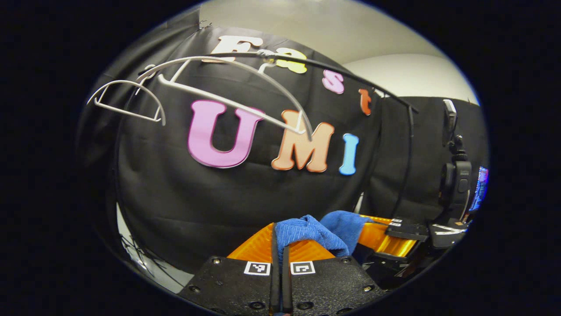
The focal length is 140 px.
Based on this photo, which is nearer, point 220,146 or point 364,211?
point 220,146

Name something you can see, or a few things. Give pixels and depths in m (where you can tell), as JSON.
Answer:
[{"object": "blue cloth", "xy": [309, 232], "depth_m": 0.113}, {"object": "dark rail", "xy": [350, 75], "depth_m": 0.238}, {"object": "glowing screen", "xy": [480, 188]}]

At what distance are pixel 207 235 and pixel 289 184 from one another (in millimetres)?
479

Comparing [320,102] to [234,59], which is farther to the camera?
[320,102]

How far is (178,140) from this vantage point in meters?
0.436

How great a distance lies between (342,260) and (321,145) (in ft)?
2.112

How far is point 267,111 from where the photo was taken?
56.3 centimetres

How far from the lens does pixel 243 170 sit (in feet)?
1.798

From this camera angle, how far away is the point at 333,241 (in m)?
0.113

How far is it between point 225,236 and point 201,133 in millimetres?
522

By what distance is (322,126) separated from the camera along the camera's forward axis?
0.655m

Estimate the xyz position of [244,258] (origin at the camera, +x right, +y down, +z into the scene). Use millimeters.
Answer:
(-24, 77, 72)

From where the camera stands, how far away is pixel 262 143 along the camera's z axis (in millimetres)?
571

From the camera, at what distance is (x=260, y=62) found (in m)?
0.525

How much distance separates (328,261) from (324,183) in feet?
2.255

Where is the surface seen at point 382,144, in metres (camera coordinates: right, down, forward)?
(0.673, -0.116, 0.739)

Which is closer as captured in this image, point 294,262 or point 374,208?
point 294,262

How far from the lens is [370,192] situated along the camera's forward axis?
0.816 meters
